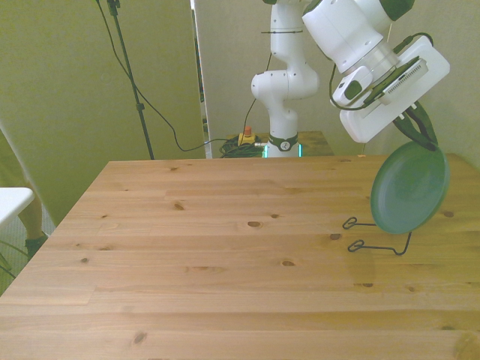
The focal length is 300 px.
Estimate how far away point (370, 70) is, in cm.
49.4
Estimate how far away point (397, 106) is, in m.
0.526
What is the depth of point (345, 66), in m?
0.514
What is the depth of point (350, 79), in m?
0.513
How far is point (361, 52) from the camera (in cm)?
48.8
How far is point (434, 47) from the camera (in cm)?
50.5
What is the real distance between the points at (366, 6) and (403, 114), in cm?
20.3
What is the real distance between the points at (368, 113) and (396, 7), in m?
0.186
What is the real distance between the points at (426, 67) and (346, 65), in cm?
13.8
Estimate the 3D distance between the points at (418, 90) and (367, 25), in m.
0.145
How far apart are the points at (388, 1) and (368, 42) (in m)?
0.095
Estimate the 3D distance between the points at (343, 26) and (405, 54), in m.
0.126
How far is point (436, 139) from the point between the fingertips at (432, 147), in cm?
2.0
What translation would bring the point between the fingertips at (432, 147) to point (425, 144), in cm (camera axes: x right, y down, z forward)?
-2.0, -0.4, -1.2
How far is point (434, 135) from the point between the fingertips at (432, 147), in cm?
2.6
